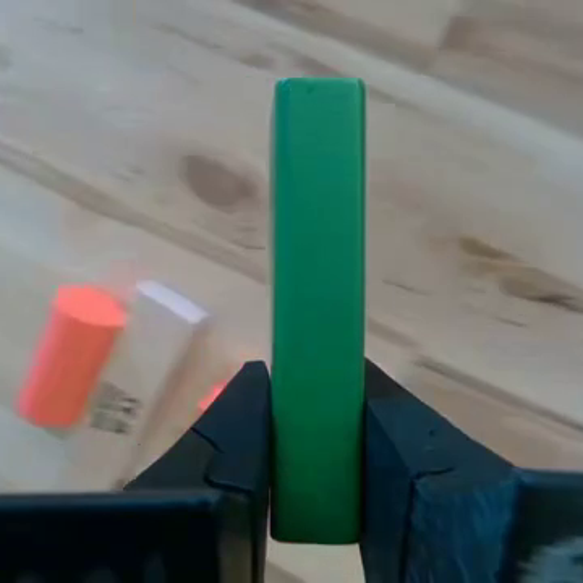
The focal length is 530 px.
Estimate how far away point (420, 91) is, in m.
0.189
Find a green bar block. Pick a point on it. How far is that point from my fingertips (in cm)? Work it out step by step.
Where the fingertips would meet: pixel (300, 381), depth: about 10.9 cm
Green bar block: pixel (321, 104), depth: about 8.3 cm
Ahead = object depth - fingertip depth = 8.3 - 10.9 = -2.6 cm
Right of the fingertips: about 0.1 cm
Down from the fingertips: about -4.8 cm
Distance = sqrt(ahead^2 + right^2 + down^2) = sqrt((-2.6)^2 + 0.1^2 + (-4.8)^2) = 5.5 cm
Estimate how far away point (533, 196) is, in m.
0.187
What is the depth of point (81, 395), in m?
0.244
